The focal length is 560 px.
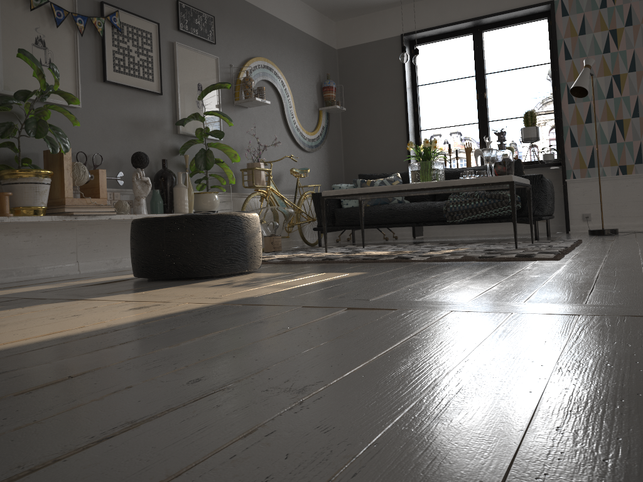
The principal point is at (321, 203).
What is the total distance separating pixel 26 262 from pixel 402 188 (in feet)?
8.37

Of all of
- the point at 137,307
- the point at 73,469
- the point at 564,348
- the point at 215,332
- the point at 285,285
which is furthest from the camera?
the point at 285,285

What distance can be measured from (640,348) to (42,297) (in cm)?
227

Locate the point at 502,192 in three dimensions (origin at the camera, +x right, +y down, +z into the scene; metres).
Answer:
(1.59, -0.09, 4.87)

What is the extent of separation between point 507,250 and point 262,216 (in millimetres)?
2323

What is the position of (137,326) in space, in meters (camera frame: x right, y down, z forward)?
(-0.51, 0.34, 1.55)

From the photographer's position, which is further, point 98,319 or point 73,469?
point 98,319

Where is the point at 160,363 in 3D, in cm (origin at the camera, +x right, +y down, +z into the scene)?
(-32, 32, 109)

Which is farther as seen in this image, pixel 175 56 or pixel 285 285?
pixel 175 56

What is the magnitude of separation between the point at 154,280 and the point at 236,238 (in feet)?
1.64

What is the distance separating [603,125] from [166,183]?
15.2 feet

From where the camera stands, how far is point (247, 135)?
18.7 ft

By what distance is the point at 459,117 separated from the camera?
124 ft

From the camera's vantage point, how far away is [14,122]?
11.5ft

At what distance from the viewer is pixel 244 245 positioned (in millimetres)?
2986

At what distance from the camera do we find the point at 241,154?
5.57 metres

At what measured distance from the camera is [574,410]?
712 mm

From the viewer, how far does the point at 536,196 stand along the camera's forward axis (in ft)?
15.8

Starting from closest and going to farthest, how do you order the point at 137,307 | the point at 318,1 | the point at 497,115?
the point at 137,307 → the point at 318,1 → the point at 497,115

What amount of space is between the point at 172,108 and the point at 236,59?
1.13 meters

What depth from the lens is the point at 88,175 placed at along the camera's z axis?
12.0 ft

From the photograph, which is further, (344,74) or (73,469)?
(344,74)

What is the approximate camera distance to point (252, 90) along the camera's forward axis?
17.9ft
